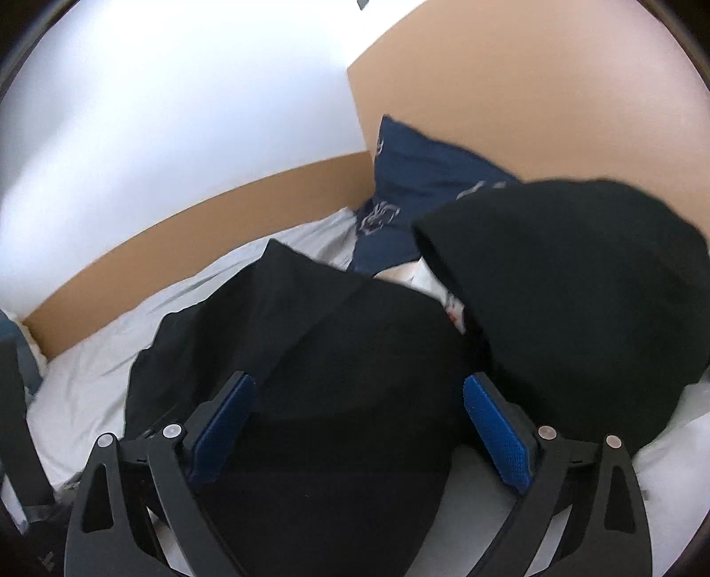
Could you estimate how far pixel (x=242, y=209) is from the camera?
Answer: 71.9cm
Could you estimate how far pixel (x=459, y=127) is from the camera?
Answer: 43.9cm
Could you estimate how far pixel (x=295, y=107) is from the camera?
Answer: 68.7cm
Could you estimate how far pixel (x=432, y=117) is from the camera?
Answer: 48.7cm
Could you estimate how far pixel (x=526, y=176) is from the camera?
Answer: 35.9cm
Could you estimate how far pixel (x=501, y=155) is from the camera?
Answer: 38.5cm
